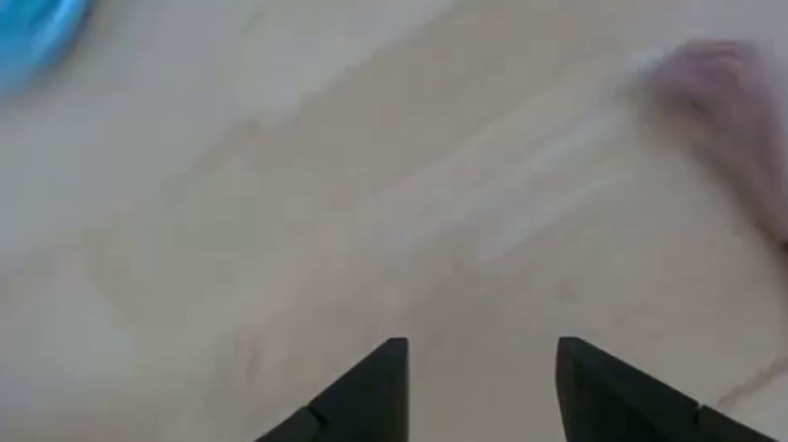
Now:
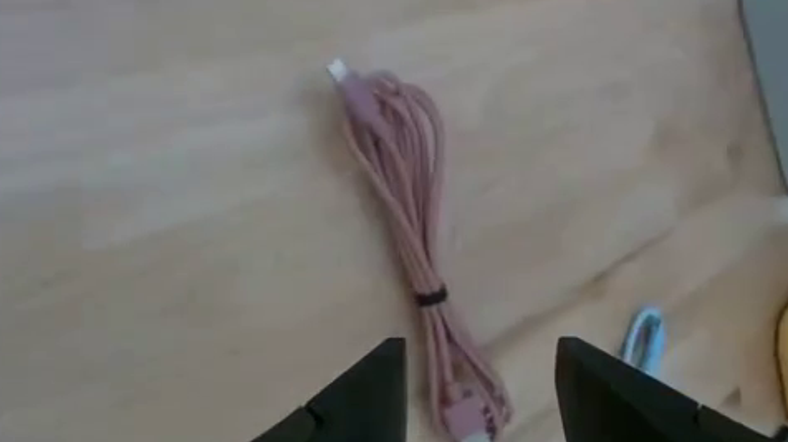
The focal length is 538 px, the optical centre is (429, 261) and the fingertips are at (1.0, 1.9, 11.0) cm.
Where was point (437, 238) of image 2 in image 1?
out of view
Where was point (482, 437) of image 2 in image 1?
out of view
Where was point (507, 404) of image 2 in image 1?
out of view
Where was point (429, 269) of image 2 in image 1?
out of view
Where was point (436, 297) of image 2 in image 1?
out of view
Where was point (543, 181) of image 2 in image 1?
out of view
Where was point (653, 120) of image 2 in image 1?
out of view
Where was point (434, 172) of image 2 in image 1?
[770, 117]
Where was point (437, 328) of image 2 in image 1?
out of view
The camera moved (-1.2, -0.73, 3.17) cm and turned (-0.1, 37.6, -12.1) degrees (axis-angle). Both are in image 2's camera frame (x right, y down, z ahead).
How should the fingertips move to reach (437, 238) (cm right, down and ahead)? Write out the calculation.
In image 1: out of view, so can't triangulate
Estimated depth ≈ 22.6 cm
Right of the camera = (x - centre x) × depth / focal length = (437 - 429) × 22.6 / 538 = 0.3 cm
Down from the camera = (y - centre y) × depth / focal length = (238 - 261) × 22.6 / 538 = -1.0 cm
From the fingertips = (right, down, depth) - fingertips = (0.3, -1.0, 22.6) - (1.0, 1.9, 11.0) = (-0.7, -2.9, 11.6) cm
Is that point where the fingertips would close? no
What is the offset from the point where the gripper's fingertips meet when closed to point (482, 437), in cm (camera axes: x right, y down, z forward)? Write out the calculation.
In image 1: out of view, so can't triangulate
Estimated depth ≈ 22.6 cm
Right of the camera = (x - centre x) × depth / focal length = (482 - 429) × 22.6 / 538 = 2.2 cm
Down from the camera = (y - centre y) × depth / focal length = (437 - 261) × 22.6 / 538 = 7.4 cm
From the fingertips = (right, down, depth) - fingertips = (2.2, 7.4, 22.6) - (1.0, 1.9, 11.0) = (1.2, 5.5, 11.6) cm
Is that point where the fingertips would close? no
